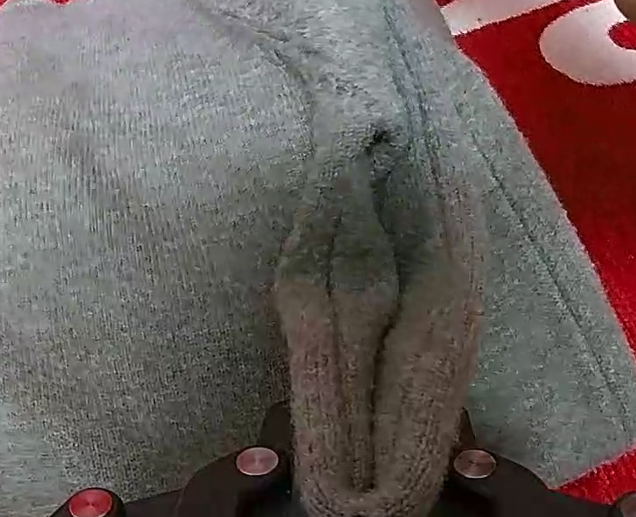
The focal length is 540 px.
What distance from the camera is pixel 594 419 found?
0.111 metres

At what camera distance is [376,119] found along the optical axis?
0.121 meters

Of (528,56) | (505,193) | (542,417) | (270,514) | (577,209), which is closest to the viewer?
(270,514)

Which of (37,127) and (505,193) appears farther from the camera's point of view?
(37,127)

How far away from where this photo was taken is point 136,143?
150 millimetres

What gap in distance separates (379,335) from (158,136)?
9.2cm

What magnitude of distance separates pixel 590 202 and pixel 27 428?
17.9cm

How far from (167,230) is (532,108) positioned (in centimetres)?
13.9

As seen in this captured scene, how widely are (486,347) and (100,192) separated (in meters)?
0.111

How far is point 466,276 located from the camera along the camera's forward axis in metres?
0.100

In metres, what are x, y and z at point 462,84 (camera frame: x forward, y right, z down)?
(0.145, 0.041, -0.050)

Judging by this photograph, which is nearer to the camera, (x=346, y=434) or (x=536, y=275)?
(x=346, y=434)

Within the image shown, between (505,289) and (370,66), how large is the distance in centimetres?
6.6

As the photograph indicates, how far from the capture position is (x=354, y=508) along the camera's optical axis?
73 mm

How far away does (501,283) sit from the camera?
128 mm

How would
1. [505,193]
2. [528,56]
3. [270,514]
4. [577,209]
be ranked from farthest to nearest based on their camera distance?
[528,56] → [577,209] → [505,193] → [270,514]

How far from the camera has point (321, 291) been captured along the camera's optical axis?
0.336ft

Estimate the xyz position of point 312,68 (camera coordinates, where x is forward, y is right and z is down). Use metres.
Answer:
(0.137, -0.002, -0.050)

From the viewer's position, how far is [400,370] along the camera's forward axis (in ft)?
0.298

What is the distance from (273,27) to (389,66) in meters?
0.043

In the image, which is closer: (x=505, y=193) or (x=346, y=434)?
(x=346, y=434)

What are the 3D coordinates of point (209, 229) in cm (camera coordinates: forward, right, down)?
(13.2, -2.7, -0.7)

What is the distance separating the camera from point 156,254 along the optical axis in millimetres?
132
